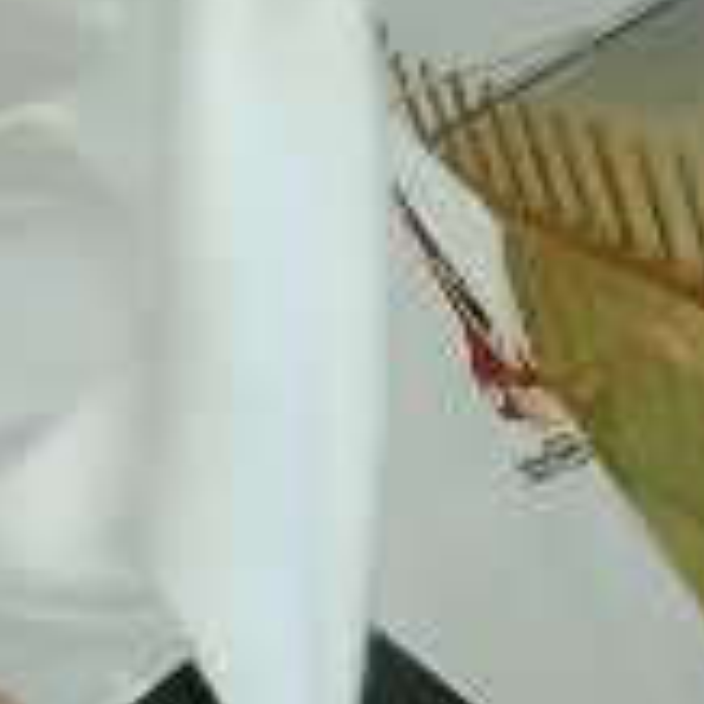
Depth reading at the spot at <610, 203>, in meters?
Answer:
about 1.089 meters
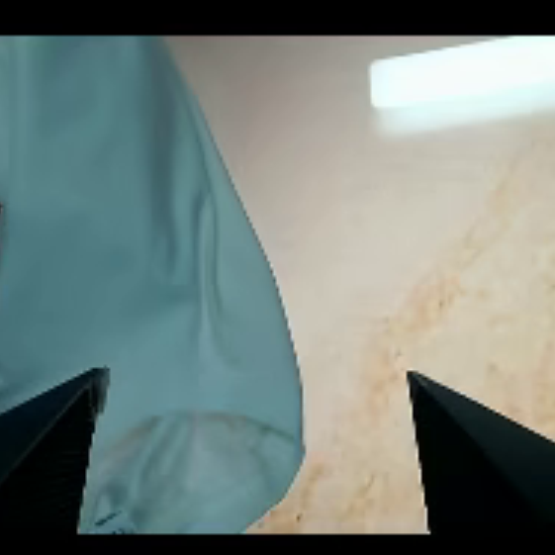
Depth reading at the spot at <348, 268>, in meters?
Answer:
about 0.403 meters
